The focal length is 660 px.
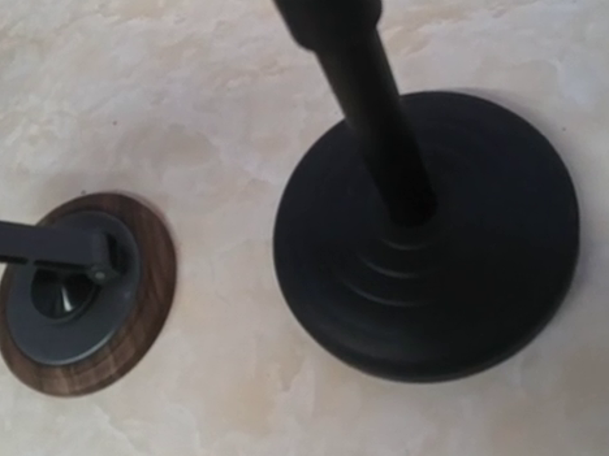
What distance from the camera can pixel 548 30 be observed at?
26.4 cm

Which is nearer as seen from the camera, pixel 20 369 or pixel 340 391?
pixel 340 391

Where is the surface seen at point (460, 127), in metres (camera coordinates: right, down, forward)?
(0.058, -0.037, 0.241)

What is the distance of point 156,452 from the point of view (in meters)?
0.24

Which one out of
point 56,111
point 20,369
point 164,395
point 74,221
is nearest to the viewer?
point 164,395

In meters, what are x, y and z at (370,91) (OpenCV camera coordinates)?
(0.016, -0.033, 0.159)

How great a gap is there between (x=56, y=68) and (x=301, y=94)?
0.521 feet

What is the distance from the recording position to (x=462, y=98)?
0.25m

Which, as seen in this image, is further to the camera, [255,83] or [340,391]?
[255,83]

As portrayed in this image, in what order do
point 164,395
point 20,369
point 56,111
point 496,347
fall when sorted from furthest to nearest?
point 56,111 > point 20,369 > point 164,395 > point 496,347

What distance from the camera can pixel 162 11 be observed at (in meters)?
0.35

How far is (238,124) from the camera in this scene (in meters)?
0.30

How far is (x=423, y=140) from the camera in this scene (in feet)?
0.80

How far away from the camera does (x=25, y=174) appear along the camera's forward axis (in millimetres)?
331

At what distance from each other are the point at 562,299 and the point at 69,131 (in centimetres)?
25.2

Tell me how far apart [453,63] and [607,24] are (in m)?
0.07

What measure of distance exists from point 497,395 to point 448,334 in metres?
0.03

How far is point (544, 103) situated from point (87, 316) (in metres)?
0.20

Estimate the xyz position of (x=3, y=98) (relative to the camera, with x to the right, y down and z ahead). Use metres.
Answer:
(-0.177, -0.076, 0.366)

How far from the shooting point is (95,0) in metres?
0.38

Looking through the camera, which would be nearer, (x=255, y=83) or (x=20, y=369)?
(x=20, y=369)

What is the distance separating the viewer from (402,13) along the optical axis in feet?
0.96

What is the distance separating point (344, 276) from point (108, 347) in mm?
102
